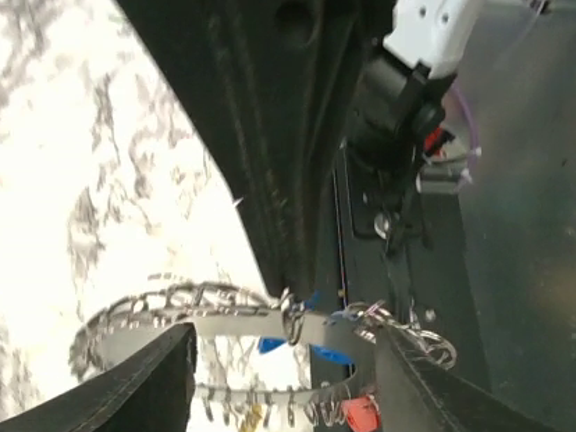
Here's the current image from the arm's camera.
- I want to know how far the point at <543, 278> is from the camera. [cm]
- approximately 53.0 centimetres
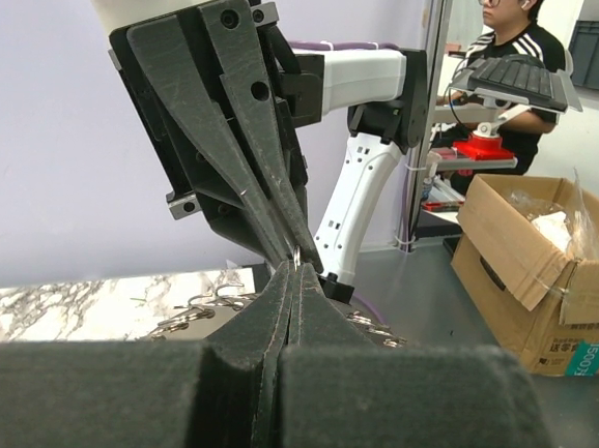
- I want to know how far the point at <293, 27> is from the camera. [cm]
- approximately 65.8 centimetres
